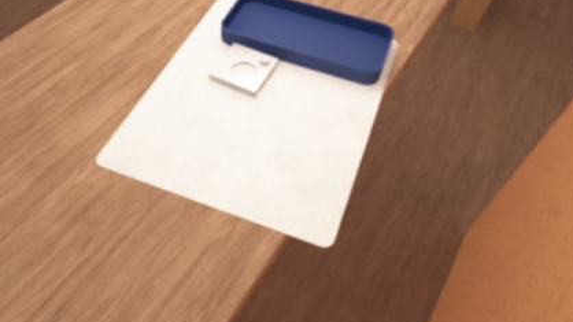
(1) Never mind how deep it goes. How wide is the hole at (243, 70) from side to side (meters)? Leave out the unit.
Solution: 0.04
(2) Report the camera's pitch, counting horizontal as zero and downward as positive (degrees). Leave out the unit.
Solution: 53
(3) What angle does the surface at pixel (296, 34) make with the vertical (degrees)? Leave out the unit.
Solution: 90
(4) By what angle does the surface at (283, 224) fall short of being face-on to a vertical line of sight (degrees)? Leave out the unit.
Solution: 1
